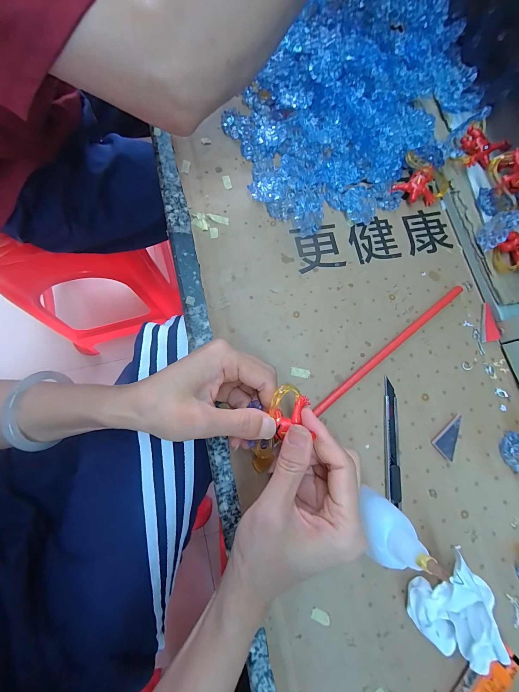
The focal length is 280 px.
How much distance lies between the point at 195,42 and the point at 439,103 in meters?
0.277

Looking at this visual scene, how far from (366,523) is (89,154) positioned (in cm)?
58.0

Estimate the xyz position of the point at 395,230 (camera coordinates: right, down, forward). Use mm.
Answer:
(144, -122, 296)

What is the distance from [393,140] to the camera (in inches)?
11.43

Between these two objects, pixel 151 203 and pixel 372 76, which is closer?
pixel 372 76

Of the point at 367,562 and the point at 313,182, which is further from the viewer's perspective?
the point at 313,182

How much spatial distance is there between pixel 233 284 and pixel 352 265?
0.397 feet

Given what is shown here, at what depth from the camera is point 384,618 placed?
21.5cm

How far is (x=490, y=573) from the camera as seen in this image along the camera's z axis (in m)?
0.230

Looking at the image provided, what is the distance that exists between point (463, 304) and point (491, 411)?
106 millimetres

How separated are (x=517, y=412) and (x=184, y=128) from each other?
1.291 feet

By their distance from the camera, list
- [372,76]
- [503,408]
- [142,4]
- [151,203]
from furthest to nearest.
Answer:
1. [151,203]
2. [372,76]
3. [503,408]
4. [142,4]

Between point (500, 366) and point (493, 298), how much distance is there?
0.218 ft

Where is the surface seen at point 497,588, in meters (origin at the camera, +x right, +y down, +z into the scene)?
(0.195, 0.199, 0.228)

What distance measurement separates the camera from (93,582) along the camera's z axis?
266 millimetres

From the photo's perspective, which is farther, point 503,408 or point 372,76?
point 372,76

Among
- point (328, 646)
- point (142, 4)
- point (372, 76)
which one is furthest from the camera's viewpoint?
point (372, 76)

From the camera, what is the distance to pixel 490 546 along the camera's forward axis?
9.24 inches

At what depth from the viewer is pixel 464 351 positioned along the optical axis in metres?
0.271

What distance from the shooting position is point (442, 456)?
244 mm

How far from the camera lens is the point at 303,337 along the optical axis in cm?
26.0

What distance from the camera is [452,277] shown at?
288 millimetres

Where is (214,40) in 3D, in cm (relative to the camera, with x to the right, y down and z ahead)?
(-3.2, -21.7, 19.8)
